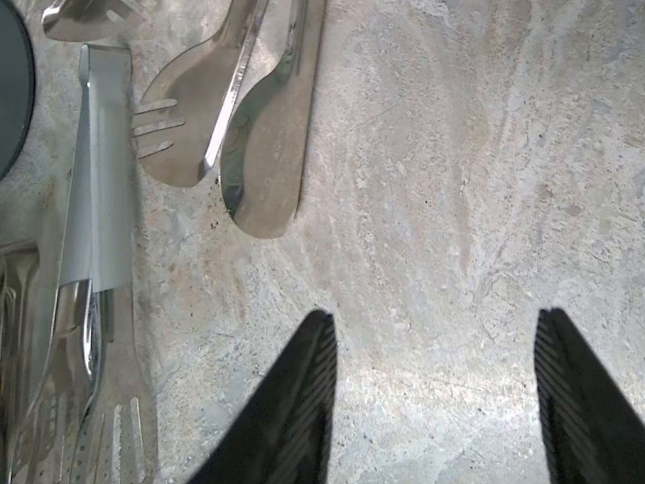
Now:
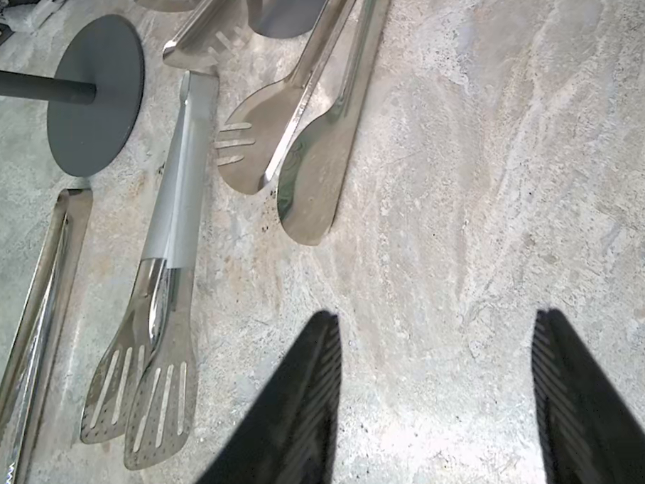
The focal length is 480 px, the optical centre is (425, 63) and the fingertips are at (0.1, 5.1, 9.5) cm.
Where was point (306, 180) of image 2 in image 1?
[258, 160]
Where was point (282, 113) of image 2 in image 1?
[216, 82]
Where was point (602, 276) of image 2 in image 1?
[639, 222]
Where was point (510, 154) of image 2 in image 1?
[510, 92]
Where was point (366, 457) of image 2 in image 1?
[374, 471]
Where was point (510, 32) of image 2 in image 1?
out of view
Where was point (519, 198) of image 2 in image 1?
[527, 144]
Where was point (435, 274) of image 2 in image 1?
[433, 248]
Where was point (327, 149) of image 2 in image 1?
[280, 118]
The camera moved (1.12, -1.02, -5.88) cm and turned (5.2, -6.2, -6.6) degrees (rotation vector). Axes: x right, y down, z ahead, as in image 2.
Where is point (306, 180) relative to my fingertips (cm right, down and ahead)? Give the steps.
In image 1: (258, 160)
Lens distortion: small
Without the rotation = (258, 160) rotated by (-5.2, 6.2, 6.6) degrees = (299, 185)
Parallax in x = 299 - 306 = -7 px, too small to triangulate
Depth: about 31.5 cm
Right of the camera: about -7.8 cm
Down from the camera: about 7.2 cm
From the fingertips = (right, down, depth) - fingertips = (-7.8, 7.2, 31.5) - (0.1, 5.1, 9.5) = (-7.9, 2.1, 22.0) cm
Would closing now pinch that exact spot? no
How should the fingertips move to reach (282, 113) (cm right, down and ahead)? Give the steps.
In image 1: (216, 82)
Lens distortion: small
Without the rotation = (216, 82) rotated by (-5.2, 6.2, 6.6) degrees = (271, 104)
Parallax in x = 271 - 282 = -11 px
Pixels from centre = 271 - 425 = -154 px
Depth = (focal length * move right - pixels from centre * move ahead) / parallax = (480 * 1.12 - (-154) * (-5.88)) / (-11) = (537.6 - 905.52) / (-11) = -367.92 / (-11) = 33.4 cm
Right of the camera: about -10.0 cm
Down from the camera: about 3.2 cm
From the fingertips = (right, down, depth) - fingertips = (-10.0, 3.2, 33.4) - (0.1, 5.1, 9.5) = (-10.1, -1.9, 23.9) cm
Would closing now pinch that exact spot? no
